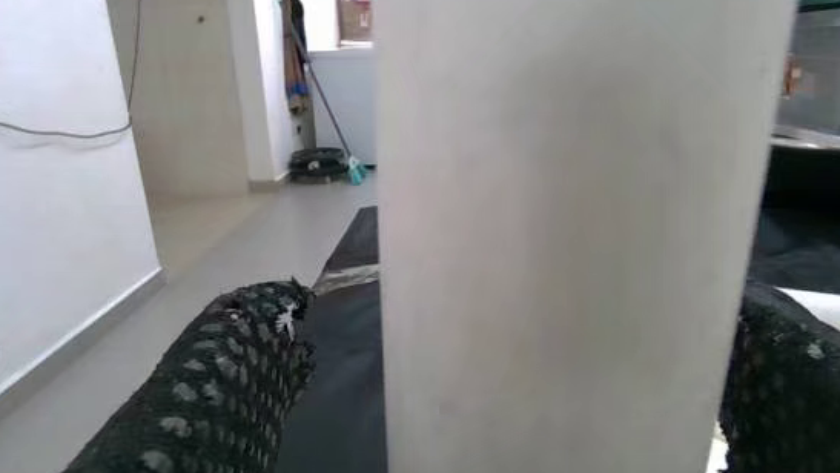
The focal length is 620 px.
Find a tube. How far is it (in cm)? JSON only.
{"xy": [562, 272], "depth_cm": 5.8}
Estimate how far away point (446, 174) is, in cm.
6.2
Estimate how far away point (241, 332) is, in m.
0.08
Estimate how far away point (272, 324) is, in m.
0.09
